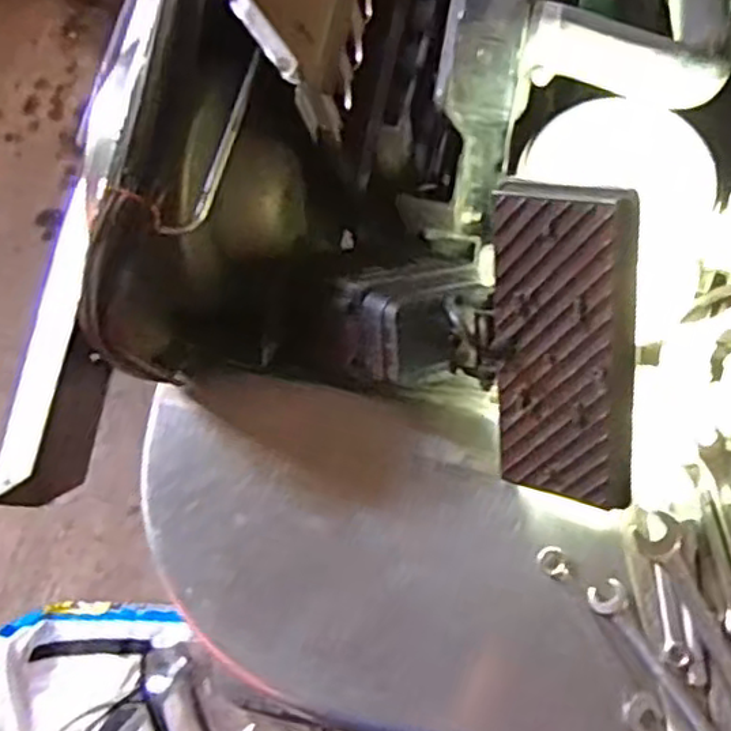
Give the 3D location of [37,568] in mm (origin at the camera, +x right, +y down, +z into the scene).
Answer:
(-525, 343, 1481)

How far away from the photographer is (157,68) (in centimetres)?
56.9

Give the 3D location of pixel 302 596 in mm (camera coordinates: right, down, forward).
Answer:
(-40, 174, 621)

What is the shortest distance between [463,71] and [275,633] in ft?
1.420

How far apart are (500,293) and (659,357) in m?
0.256

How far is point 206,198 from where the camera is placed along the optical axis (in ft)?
1.894

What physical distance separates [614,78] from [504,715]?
473mm

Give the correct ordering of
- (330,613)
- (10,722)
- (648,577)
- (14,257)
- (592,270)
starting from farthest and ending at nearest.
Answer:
1. (14,257)
2. (10,722)
3. (330,613)
4. (648,577)
5. (592,270)

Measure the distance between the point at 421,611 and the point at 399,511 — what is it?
7.6 centimetres

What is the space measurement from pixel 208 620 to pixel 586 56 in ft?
1.622

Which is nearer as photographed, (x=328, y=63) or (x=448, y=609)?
(x=448, y=609)

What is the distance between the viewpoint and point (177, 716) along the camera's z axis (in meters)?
1.055

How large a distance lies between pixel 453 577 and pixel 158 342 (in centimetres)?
28.3

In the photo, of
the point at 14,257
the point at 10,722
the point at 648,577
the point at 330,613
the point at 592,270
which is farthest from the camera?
the point at 14,257

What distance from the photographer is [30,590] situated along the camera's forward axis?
1485 millimetres

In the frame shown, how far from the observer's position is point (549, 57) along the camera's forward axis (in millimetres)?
563

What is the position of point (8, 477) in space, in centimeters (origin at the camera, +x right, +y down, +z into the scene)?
(-40.3, 13.4, 105.3)

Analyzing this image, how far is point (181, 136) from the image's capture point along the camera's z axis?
593 mm

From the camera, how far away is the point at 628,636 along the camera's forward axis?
546 millimetres

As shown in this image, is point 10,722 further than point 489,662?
Yes

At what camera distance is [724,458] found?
1.886 ft

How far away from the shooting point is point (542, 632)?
0.568 metres

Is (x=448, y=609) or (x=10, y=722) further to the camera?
(x=10, y=722)
